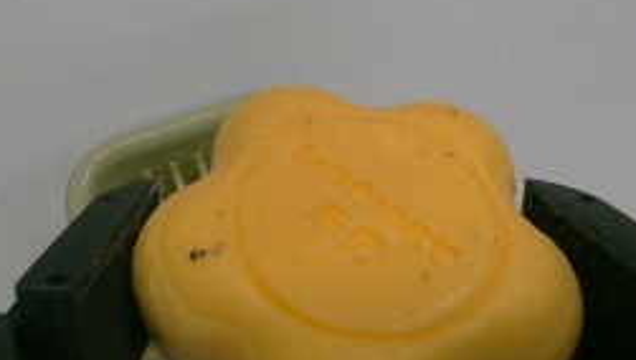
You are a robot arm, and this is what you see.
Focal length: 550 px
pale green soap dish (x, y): (125, 153)
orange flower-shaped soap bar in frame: Yes
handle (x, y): Handle not found
